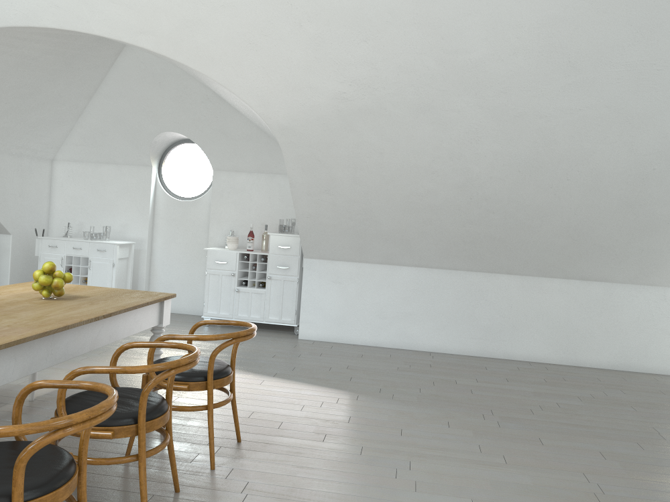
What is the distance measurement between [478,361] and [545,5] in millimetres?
3657

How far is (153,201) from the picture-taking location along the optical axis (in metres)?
7.72

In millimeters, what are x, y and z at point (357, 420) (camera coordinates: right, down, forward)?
(157, 1162, 4106)

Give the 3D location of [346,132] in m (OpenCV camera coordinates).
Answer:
(0.09, -0.99, 4.91)

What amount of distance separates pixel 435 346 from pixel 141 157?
4.29 metres

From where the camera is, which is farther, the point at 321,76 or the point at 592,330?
the point at 592,330

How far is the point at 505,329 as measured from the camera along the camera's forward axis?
251 inches

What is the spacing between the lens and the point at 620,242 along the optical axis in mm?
5637

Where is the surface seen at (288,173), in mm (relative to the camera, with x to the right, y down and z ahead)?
(-432, -716, 5452)

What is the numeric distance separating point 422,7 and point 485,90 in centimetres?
84

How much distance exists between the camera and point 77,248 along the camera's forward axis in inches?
277

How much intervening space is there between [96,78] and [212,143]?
1.44 m

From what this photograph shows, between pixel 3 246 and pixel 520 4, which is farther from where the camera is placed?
pixel 3 246

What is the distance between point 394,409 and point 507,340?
2.43 meters

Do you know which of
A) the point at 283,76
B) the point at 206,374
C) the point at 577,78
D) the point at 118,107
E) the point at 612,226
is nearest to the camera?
the point at 206,374

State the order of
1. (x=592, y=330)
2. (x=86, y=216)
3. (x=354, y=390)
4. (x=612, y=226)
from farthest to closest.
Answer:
(x=86, y=216) > (x=592, y=330) > (x=612, y=226) > (x=354, y=390)

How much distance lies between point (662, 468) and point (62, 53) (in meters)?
5.98

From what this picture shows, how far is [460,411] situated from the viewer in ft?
14.7

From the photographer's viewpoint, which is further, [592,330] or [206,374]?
[592,330]

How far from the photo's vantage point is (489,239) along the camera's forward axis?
19.3 feet

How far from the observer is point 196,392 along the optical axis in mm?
4477

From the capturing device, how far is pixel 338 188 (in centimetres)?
554

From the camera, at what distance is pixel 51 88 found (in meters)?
6.27
